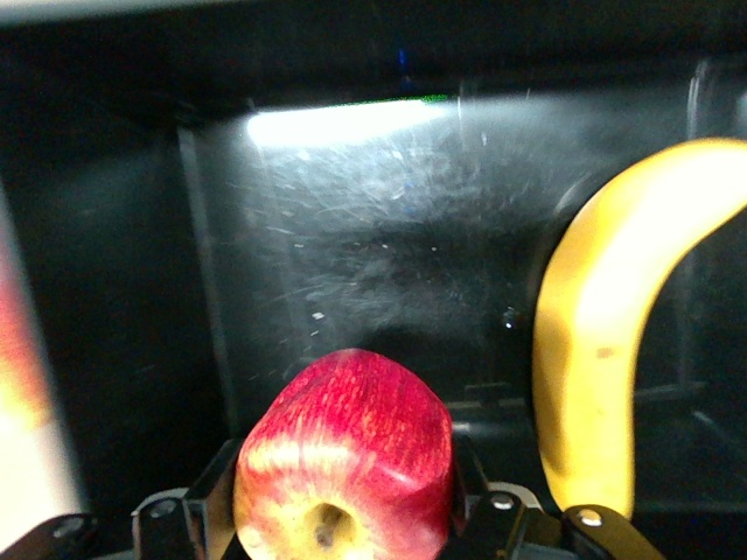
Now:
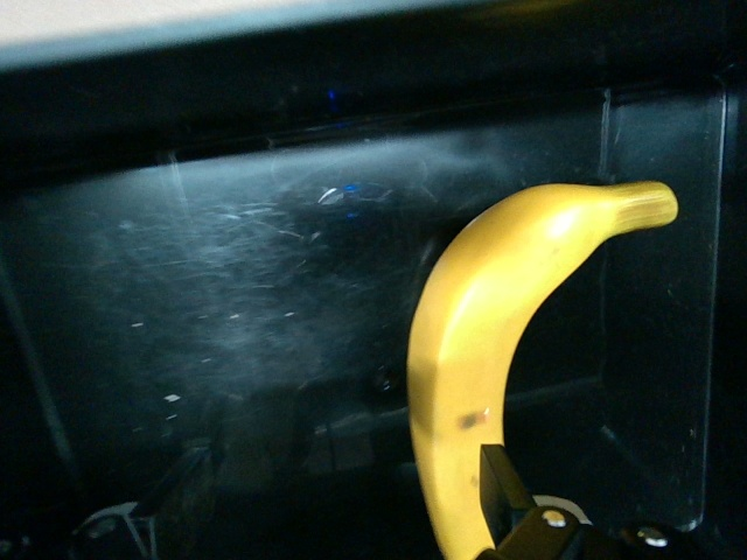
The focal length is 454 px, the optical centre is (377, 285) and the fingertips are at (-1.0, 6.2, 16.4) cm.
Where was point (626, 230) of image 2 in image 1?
out of view
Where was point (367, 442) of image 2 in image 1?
[484, 377]
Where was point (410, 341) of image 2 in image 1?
[546, 281]
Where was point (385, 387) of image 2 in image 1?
[510, 327]
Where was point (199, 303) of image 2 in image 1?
[354, 231]
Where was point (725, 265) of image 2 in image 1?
out of view
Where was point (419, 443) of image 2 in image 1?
[545, 373]
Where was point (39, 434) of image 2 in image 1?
[206, 336]
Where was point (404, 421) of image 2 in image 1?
[523, 359]
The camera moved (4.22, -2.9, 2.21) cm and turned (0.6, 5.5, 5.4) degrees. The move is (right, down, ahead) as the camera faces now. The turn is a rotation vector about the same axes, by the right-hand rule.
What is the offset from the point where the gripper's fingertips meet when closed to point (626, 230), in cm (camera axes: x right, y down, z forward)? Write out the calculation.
In image 1: out of view, so can't triangulate
Depth by eye ≈ 16.7 cm
Right of the camera = (x - centre x) * depth / focal length = (626 - 377) * 16.7 / 454 = 9.2 cm
Down from the camera = (y - centre y) * depth / focal length = (230 - 285) * 16.7 / 454 = -2.0 cm
Offset = (right, down, depth) - fingertips = (9.2, -2.0, 16.7) - (-1.0, 6.2, 16.4) = (10.2, -8.2, 0.3) cm
Between the fingers? no
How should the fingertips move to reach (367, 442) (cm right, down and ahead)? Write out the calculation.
In image 1: (484, 377)
Lens distortion: small
Corrected for the turn = (484, 377) rotated by (-0.6, -5.5, -5.4) degrees = (447, 372)
Disparity in x = 447 - 367 = 80 px
Pixels from centre = 447 - 377 = 70 px
Depth = (focal length * move right - pixels from centre * move ahead) / disparity = (454 * 4.22 - 70 * 2.21) / 80 = (1915.88 - 154.7) / 80 = 1761.18 / 80 = 22.0 cm
Right of the camera = (x - centre x) * depth / focal length = (367 - 377) * 22.0 / 454 = -0.5 cm
Down from the camera = (y - centre y) * depth / focal length = (442 - 285) * 22.0 / 454 = 7.6 cm
Offset = (right, down, depth) - fingertips = (-0.5, 7.6, 22.0) - (-1.0, 6.2, 16.4) = (0.5, 1.4, 5.6) cm
Between the fingers? no
